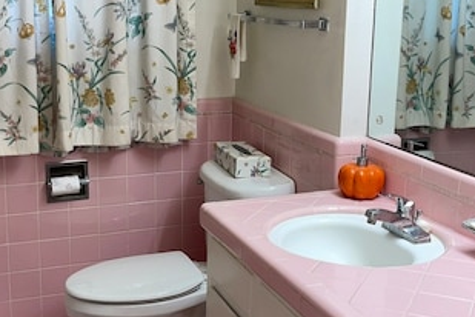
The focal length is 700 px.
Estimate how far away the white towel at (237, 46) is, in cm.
265.4
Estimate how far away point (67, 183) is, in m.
2.617
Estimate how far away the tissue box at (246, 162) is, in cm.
242.9
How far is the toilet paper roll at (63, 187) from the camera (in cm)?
259.6
